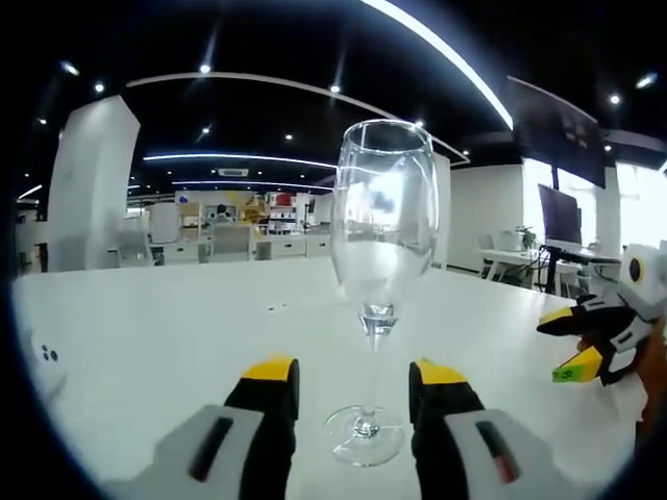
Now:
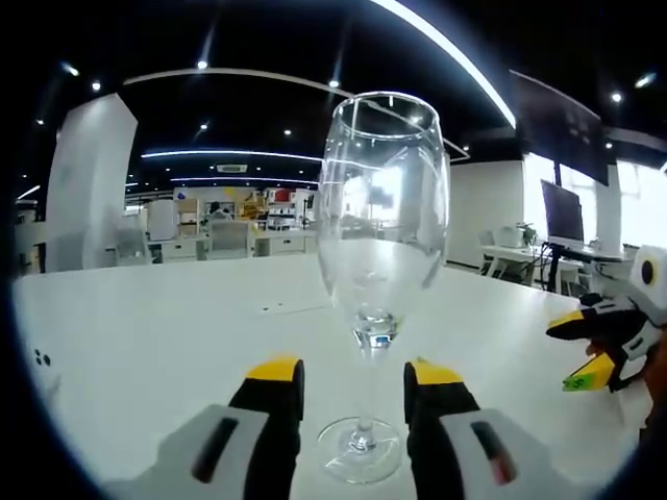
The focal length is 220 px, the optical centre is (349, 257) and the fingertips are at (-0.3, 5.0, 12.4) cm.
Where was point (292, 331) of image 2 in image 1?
[296, 329]
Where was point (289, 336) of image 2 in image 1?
[292, 335]
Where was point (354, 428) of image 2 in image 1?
[358, 414]
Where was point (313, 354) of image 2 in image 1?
[317, 349]
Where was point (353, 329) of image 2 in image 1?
[359, 316]
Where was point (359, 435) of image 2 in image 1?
[362, 420]
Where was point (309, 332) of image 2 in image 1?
[312, 330]
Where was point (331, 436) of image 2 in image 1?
[337, 423]
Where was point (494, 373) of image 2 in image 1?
[492, 369]
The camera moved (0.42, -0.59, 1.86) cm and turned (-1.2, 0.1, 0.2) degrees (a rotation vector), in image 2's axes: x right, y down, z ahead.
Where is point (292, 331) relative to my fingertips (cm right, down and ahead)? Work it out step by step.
In image 1: (296, 329)
Lens distortion: small
Corrected for the turn = (296, 329) rotated by (1.2, -0.1, -0.2) degrees = (296, 324)
Parallax in y = 324 - 331 = -7 px, too small to triangulate
Estimated depth ≈ 31.5 cm
Right of the camera ≈ -8.7 cm
Down from the camera ≈ 11.4 cm
From the fingertips = (right, down, depth) - fingertips = (-8.7, 11.4, 31.5) - (-0.3, 5.0, 12.4) = (-8.4, 6.4, 19.1) cm
Between the fingers? no
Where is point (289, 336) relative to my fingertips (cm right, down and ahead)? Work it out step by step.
In image 1: (292, 335)
Lens distortion: small
Corrected for the turn = (292, 335) rotated by (1.2, -0.1, -0.2) degrees = (292, 330)
Parallax in y = 330 - 336 = -6 px, too small to triangulate
Estimated depth ≈ 30.1 cm
Right of the camera ≈ -8.9 cm
Down from the camera ≈ 11.8 cm
From the fingertips = (right, down, depth) - fingertips = (-8.9, 11.8, 30.1) - (-0.3, 5.0, 12.4) = (-8.6, 6.8, 17.7) cm
Between the fingers? no
